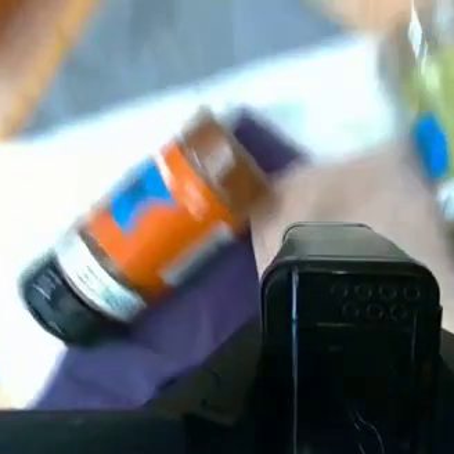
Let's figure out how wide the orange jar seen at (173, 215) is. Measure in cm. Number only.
4.4
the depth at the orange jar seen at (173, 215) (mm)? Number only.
166
